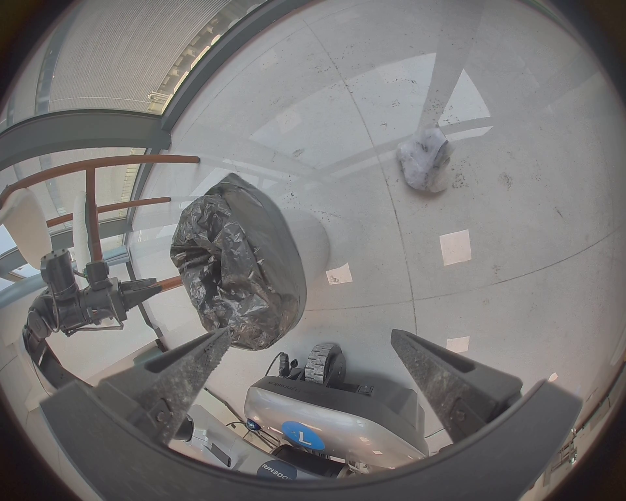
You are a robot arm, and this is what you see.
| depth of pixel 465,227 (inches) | 10.2 |
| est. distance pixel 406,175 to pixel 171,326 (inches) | 81.7 |
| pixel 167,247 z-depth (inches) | 33.0 |
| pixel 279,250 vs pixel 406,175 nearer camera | pixel 279,250 |
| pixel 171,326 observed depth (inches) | 50.8 |
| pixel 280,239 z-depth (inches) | 7.3 |
